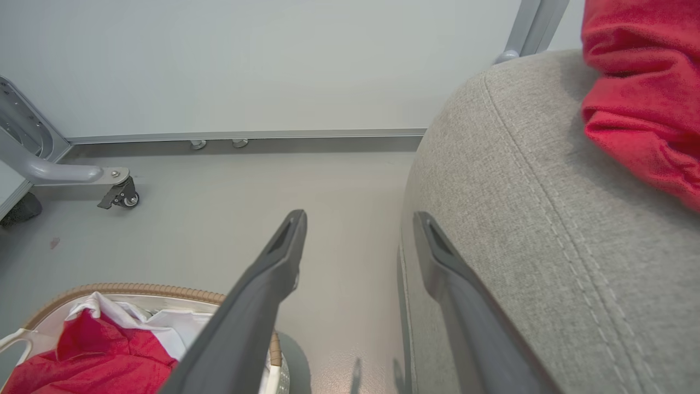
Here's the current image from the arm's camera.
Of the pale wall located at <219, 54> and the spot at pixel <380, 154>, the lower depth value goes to the pale wall located at <219, 54>.
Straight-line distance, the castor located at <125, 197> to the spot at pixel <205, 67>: 32.0cm.
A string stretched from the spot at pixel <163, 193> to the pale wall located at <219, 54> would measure 33.1cm.
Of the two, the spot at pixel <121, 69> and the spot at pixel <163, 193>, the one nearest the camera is the spot at pixel <121, 69>.
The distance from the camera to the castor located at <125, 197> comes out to 54.5cm.
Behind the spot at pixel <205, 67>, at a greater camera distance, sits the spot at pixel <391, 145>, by 17.4cm.
